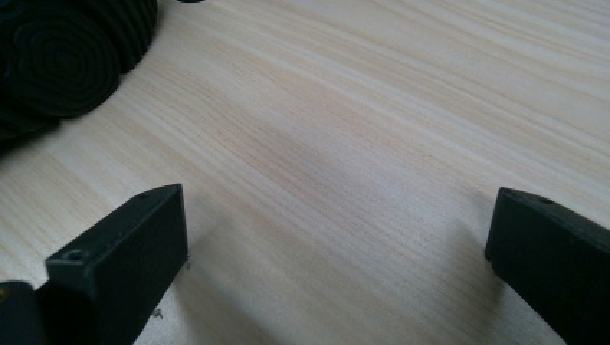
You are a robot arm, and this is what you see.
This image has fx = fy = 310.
So is pixel (548, 69) further from the camera than 0.3 m, would you say? Format: JSON
=> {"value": false}
Camera-to-pixel (42, 17) range? Give it in metres. Format: JSON
=> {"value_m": 0.10}
Camera-to-pixel (89, 20) range? Give it in metres. Format: JSON
=> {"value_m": 0.11}
What's the range from the camera to pixel (262, 291)? Give it in metres. Format: JSON
=> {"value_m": 0.09}
Pixel (570, 299) closer than pixel (429, 201)? Format: JSON
=> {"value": true}
From the camera, how far is pixel (199, 210)? Give it in metres. Format: JSON
=> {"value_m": 0.10}
what is distance between pixel (199, 210) and pixel (429, 201)
Give it in metres. Format: JSON
=> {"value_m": 0.08}
